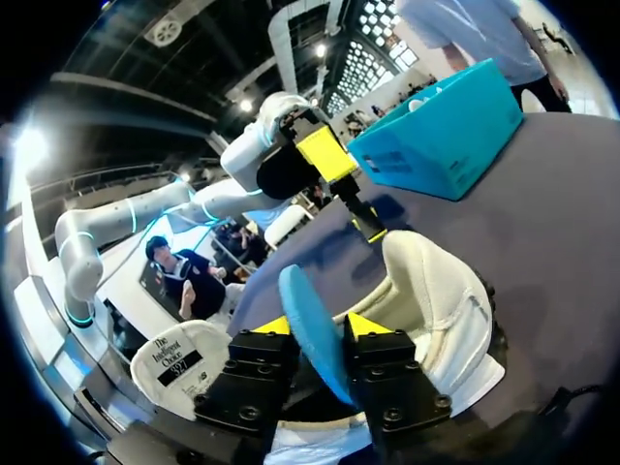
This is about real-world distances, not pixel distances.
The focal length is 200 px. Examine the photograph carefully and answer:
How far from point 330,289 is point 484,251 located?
0.786ft

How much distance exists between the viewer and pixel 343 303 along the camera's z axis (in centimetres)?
27.7

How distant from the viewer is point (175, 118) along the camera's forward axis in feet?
11.302

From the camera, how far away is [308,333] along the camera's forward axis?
0.083m

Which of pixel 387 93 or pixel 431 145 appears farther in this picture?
pixel 387 93

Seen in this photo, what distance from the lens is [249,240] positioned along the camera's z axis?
12.106ft

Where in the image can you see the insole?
(305, 301)

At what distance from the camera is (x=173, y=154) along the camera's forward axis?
443.1 centimetres

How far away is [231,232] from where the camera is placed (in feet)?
12.144

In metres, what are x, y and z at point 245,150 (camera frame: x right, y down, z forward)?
(-0.138, -0.155, 0.320)

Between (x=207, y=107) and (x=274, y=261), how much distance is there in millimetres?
5724

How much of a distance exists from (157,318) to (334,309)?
125.02 inches

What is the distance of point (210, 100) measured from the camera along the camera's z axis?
389.7cm

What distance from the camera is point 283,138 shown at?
0.717ft

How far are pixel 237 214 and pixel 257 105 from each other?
6.735 metres

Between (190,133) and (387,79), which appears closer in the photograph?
(190,133)

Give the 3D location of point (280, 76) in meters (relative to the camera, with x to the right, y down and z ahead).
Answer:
(-1.296, -4.869, 4.599)

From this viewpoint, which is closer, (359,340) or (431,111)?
(359,340)
